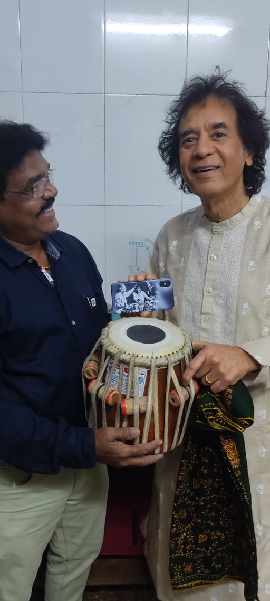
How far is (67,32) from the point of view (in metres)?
1.58

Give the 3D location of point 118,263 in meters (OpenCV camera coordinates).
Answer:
(-0.07, -0.17, 1.82)

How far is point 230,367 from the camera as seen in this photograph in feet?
2.78

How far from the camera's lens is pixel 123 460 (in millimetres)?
851

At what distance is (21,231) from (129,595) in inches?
52.9

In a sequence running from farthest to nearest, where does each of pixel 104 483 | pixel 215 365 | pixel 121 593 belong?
1. pixel 121 593
2. pixel 104 483
3. pixel 215 365

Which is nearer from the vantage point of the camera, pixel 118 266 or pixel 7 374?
pixel 7 374

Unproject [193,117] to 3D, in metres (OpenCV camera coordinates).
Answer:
(0.14, -0.45, 0.98)

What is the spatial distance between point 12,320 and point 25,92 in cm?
118

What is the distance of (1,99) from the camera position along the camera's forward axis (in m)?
1.63

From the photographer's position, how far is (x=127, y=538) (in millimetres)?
1371

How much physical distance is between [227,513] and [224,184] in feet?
2.63

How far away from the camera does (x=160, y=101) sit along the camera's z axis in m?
1.65

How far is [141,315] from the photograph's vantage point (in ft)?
3.48

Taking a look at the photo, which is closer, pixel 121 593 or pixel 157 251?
pixel 157 251

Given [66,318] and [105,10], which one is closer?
[66,318]

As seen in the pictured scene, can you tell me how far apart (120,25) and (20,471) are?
165 cm

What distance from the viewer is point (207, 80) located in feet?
3.38

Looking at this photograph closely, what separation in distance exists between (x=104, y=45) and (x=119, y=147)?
1.27ft

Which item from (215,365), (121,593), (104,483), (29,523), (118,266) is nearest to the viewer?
(215,365)

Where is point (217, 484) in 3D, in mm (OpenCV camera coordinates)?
(200, 449, 960)

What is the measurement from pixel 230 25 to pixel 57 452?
170 centimetres

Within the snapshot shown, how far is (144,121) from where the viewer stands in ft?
5.49
